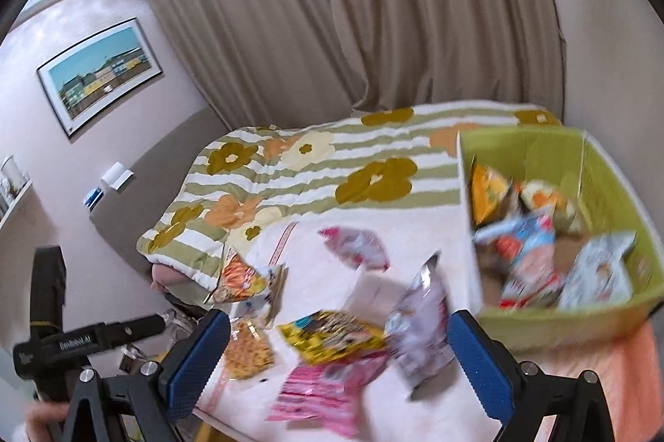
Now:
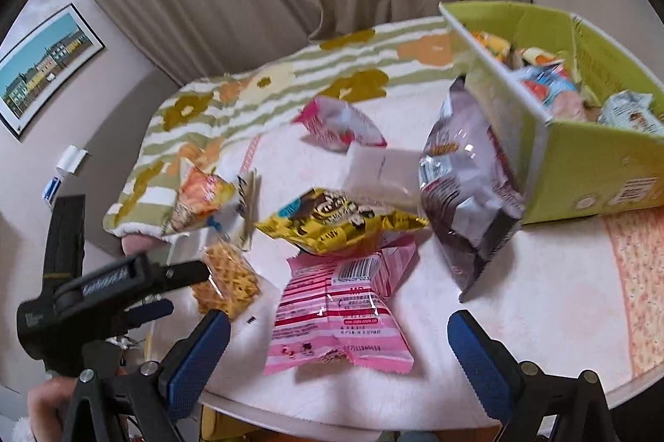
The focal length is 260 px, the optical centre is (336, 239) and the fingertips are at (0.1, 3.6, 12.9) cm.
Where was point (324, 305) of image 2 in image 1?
[312, 390]
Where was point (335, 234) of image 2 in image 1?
[325, 354]
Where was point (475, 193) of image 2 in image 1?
[408, 353]
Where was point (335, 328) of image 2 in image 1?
[316, 404]
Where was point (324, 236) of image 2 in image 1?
[318, 355]
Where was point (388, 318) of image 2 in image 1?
[348, 406]
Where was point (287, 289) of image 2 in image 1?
[292, 373]
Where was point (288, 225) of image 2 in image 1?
[299, 335]
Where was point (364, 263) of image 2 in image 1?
[343, 370]
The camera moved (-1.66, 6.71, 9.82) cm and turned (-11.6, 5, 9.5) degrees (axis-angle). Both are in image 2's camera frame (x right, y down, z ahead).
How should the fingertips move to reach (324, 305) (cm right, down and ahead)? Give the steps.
Same point in image 1: (312, 390)
Lens distortion: too large to triangulate
Estimated depth ~ 16.1 cm
Right of the camera = (x - centre x) * depth / focal length = (324 - 336) * 16.1 / 260 = -0.7 cm
Down from the camera = (y - centre y) * depth / focal length = (305 - 239) * 16.1 / 260 = 4.1 cm
From the fingertips = (right, down, depth) - fingertips = (-0.7, 4.1, 16.1) - (0.1, 3.6, 12.9) = (-0.8, 0.5, 3.2) cm
Between the fingers? no
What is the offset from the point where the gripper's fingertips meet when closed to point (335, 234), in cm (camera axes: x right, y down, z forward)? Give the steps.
Same point in image 1: (325, 354)
Lens distortion: too large to triangulate
Estimated depth ~ 16.6 cm
Right of the camera = (x - centre x) * depth / focal length = (335 - 336) * 16.6 / 260 = -0.1 cm
Down from the camera = (y - centre y) * depth / focal length = (234 - 239) * 16.6 / 260 = -0.3 cm
From the fingertips = (right, down, depth) - fingertips = (-0.1, -0.3, 16.6) - (0.1, 3.6, 12.9) = (-0.2, -3.9, 3.7) cm
Between the fingers? no
